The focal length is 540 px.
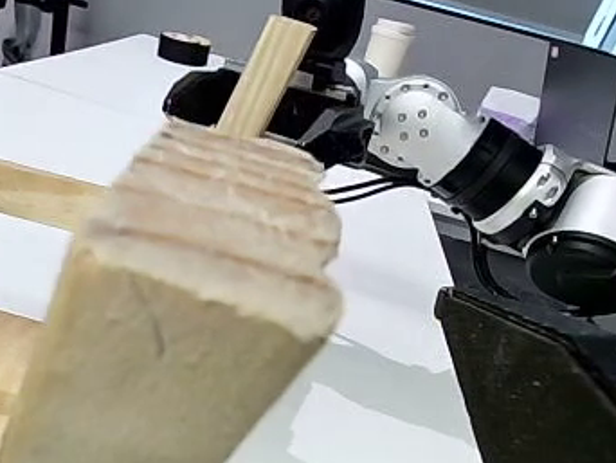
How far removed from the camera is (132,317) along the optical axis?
7.6cm

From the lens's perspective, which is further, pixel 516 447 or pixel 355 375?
pixel 355 375

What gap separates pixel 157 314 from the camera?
0.076 m

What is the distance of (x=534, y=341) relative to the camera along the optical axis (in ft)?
0.252

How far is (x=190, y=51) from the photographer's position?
1200 millimetres

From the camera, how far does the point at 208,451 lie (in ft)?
0.285

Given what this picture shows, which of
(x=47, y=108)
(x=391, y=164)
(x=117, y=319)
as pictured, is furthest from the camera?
(x=47, y=108)

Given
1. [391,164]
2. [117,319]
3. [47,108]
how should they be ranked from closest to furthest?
1. [117,319]
2. [391,164]
3. [47,108]

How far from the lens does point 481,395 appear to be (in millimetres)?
88

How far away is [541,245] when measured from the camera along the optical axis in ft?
1.355

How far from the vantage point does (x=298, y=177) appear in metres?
0.126

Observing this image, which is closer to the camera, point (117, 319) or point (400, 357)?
point (117, 319)

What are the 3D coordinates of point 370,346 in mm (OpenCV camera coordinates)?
(50, 95, 458)

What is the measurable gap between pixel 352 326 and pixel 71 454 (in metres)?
0.398

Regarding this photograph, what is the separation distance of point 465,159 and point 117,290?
0.358m

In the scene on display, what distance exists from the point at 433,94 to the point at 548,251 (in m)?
0.134

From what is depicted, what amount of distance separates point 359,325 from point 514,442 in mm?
406

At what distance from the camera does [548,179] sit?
40.5 centimetres

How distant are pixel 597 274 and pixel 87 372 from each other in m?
0.384

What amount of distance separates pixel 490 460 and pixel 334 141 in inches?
10.15

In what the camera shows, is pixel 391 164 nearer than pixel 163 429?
No

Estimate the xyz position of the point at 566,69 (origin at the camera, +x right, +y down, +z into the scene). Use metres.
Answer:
(0.453, -0.288, 1.082)

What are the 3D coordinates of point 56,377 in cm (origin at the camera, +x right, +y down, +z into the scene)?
(-4.0, 2.3, 8.1)
